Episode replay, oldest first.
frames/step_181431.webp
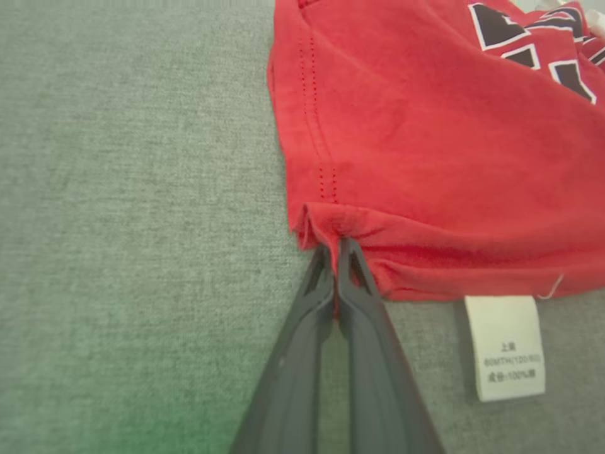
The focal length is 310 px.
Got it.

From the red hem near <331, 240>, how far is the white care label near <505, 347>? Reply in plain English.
roughly 0.068 meters
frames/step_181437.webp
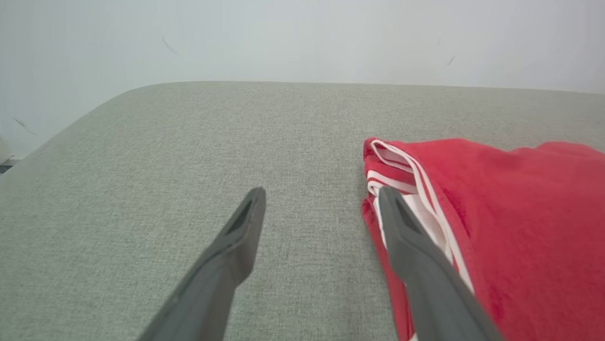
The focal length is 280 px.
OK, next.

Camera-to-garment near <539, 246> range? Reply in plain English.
Maybe 0.148 meters.
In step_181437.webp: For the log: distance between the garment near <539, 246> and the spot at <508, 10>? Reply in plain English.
Estimated: 0.576 meters.
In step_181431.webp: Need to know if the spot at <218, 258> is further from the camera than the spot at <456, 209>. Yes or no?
no
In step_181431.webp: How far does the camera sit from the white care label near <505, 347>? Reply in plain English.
The depth is 0.091 meters.
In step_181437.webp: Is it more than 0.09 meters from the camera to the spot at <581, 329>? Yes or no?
yes
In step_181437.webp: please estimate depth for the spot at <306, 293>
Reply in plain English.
Maybe 0.164 meters.
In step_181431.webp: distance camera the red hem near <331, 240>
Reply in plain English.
0.103 meters.
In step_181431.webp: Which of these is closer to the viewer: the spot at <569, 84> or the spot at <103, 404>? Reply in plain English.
Pretty sure it's the spot at <103, 404>.
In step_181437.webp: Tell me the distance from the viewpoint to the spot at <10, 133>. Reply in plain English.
The spot at <10, 133> sits about 0.751 meters away.
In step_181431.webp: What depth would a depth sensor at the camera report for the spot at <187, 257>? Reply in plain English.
0.100 meters.
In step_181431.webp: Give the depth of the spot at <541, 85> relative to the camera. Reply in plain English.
About 0.146 meters from the camera.
